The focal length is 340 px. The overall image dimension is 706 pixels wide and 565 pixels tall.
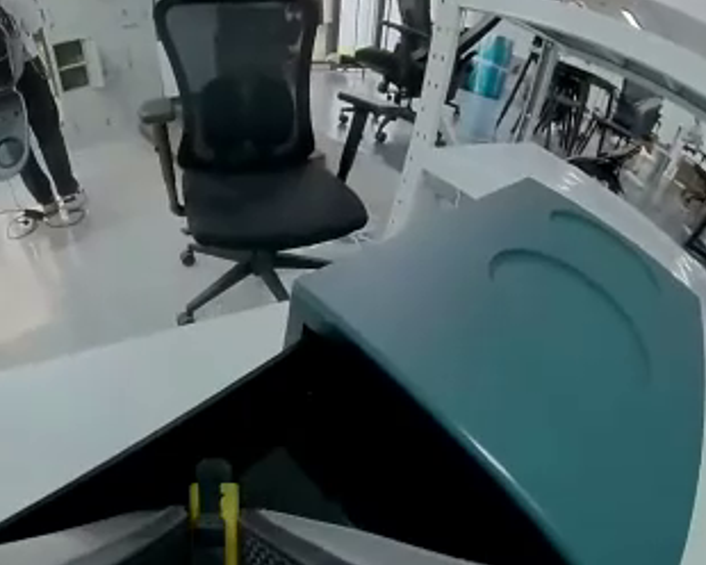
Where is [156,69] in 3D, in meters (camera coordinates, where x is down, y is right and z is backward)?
(-1.866, -1.458, -2.387)

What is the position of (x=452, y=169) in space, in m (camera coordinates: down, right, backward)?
(-0.249, 0.226, -0.810)

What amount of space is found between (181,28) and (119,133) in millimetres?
2273

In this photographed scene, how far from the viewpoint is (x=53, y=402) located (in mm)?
117

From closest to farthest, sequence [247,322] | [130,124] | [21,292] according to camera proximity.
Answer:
[247,322]
[21,292]
[130,124]

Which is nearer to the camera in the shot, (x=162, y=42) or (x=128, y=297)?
(x=162, y=42)

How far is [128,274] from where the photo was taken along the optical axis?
126.8cm

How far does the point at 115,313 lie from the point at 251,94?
0.938 m

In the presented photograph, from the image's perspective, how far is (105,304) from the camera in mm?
1121

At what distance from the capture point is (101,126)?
2351 mm

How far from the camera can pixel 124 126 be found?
2481 millimetres

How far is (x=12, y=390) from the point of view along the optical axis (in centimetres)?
11.1

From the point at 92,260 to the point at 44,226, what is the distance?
1.847ft

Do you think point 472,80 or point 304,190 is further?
point 472,80

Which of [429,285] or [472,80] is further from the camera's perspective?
[472,80]

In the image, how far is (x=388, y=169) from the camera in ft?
6.131

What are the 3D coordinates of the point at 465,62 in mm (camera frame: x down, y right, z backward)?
(-1232, 703, -1943)

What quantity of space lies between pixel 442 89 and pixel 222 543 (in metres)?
0.865

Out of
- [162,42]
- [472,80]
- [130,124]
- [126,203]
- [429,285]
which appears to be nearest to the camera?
[429,285]

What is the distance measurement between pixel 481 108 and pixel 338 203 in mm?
3713

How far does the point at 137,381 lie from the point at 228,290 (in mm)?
1184

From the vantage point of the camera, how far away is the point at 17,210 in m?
1.482

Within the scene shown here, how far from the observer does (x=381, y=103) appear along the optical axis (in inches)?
36.26
